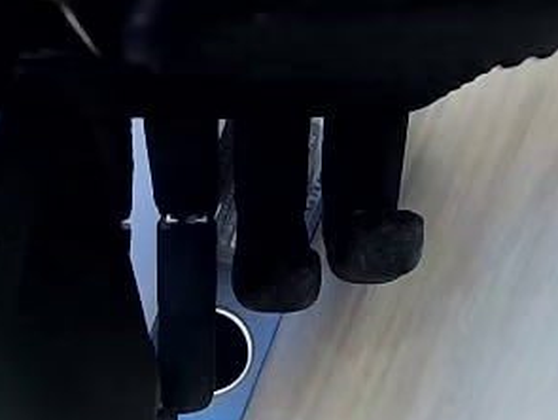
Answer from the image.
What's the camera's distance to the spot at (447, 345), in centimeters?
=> 10 centimeters
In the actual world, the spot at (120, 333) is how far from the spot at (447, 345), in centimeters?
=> 6 centimeters
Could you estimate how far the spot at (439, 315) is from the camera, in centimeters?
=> 10 centimeters
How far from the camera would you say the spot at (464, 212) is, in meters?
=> 0.10 meters
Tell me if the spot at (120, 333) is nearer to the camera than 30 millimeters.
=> no
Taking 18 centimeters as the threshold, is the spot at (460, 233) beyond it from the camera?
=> no
